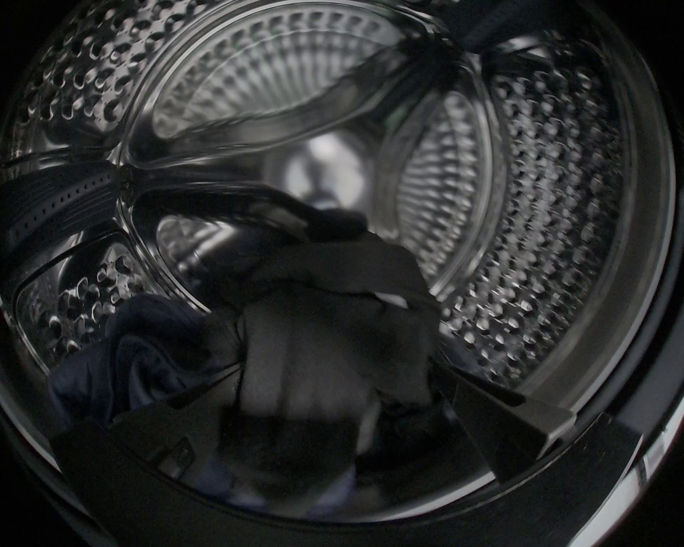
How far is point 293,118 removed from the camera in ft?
0.405

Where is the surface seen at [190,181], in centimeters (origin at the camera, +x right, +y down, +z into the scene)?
(-15.1, -9.1, 14.1)

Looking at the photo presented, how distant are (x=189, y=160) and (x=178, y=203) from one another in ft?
0.157

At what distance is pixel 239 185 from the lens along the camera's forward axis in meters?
0.148

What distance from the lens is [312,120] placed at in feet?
0.412

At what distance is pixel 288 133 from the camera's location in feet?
0.425

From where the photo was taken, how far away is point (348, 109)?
0.124m

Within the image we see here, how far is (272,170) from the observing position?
0.143m

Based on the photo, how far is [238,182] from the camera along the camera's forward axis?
0.481 feet

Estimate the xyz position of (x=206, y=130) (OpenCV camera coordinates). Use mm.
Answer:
(-125, -133, 121)

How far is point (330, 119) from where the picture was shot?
128mm

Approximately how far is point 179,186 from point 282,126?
123 mm

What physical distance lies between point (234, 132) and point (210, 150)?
1.16 inches

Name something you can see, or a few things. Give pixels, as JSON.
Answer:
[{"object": "drum", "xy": [556, 214]}, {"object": "blue garment", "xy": [120, 362]}, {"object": "dark grey garment", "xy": [320, 334]}]

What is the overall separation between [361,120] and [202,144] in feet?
0.489
